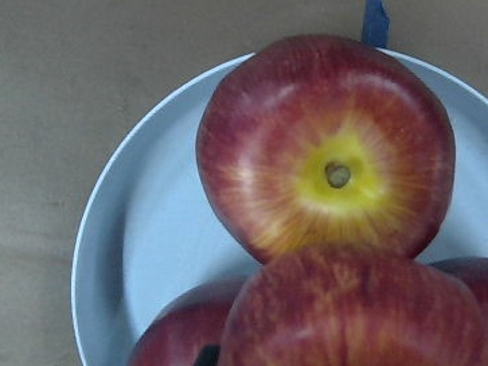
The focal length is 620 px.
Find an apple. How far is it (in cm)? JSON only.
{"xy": [326, 143], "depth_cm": 16.8}
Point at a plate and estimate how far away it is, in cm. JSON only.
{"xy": [152, 240], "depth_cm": 23.9}
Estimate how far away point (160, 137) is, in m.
0.23
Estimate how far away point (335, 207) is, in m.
0.17
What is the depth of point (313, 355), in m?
0.11
